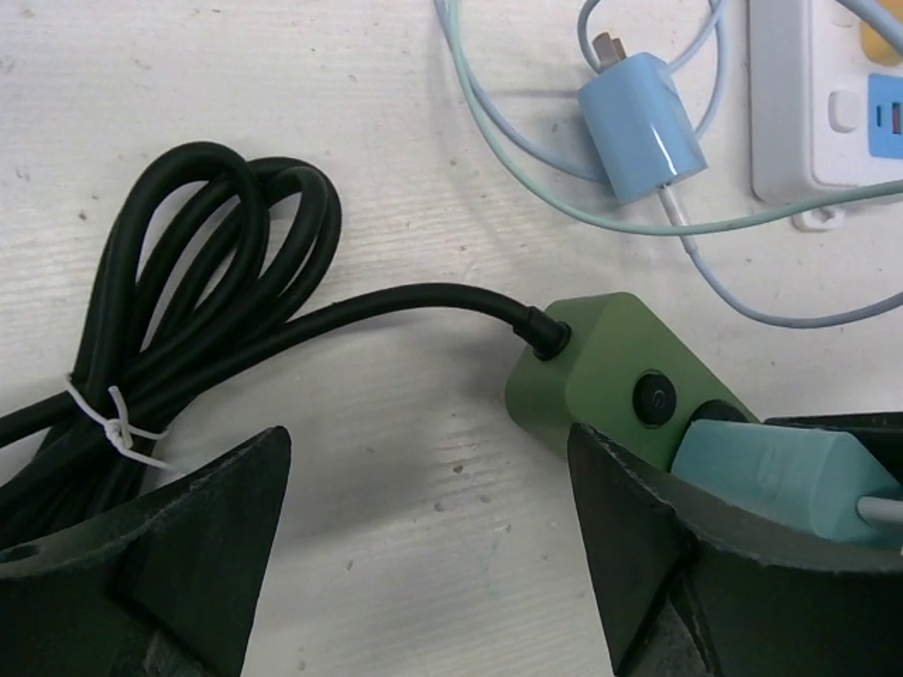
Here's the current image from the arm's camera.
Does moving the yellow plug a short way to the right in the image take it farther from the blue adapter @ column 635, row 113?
Yes.
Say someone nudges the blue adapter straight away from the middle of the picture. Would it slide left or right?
Right.
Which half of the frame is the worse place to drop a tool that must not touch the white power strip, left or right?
Right.
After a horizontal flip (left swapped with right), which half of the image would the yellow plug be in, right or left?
Left.
